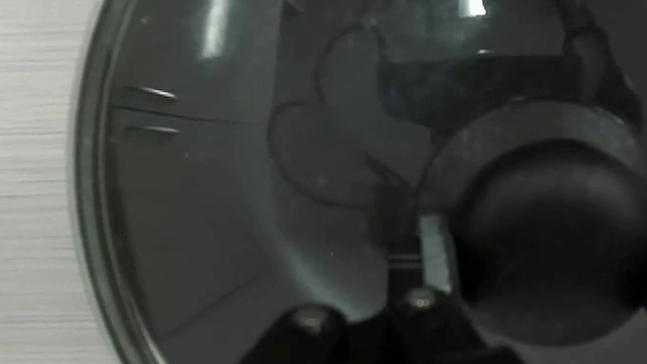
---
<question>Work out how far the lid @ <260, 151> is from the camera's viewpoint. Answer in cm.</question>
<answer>approx. 21.0 cm</answer>
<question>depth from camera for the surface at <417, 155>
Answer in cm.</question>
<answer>approx. 19.9 cm</answer>
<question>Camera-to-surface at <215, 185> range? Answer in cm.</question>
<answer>approx. 21.5 cm</answer>
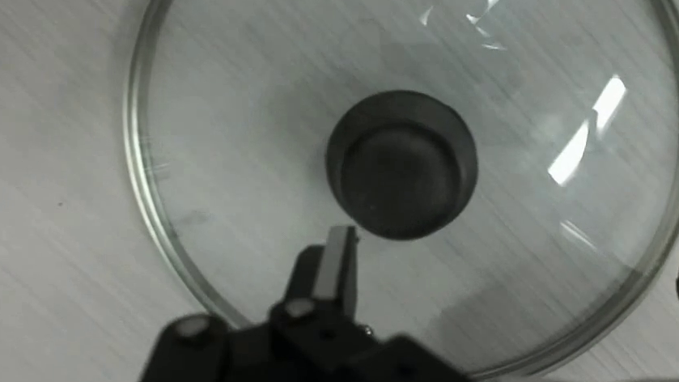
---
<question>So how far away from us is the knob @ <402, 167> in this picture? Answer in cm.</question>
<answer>approx. 21.7 cm</answer>
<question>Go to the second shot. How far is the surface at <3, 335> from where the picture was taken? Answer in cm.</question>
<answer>approx. 33.4 cm</answer>
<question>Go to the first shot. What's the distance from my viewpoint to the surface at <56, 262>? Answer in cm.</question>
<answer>approx. 35.3 cm</answer>
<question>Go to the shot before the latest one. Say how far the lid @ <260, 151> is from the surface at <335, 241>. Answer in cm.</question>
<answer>approx. 3.4 cm</answer>
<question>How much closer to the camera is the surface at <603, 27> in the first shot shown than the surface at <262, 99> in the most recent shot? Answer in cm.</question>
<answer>8.2 cm</answer>
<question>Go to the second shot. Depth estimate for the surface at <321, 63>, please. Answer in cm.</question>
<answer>approx. 25.9 cm</answer>
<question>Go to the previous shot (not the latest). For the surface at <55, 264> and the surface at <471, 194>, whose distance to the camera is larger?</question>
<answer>the surface at <55, 264></answer>
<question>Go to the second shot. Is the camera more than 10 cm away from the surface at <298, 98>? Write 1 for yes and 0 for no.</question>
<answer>1</answer>
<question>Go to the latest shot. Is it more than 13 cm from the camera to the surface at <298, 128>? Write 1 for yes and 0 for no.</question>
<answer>1</answer>
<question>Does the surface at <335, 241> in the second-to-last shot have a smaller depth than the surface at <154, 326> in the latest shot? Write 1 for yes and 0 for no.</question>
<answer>1</answer>
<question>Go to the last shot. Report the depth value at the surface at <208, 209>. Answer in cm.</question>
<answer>approx. 29.0 cm</answer>
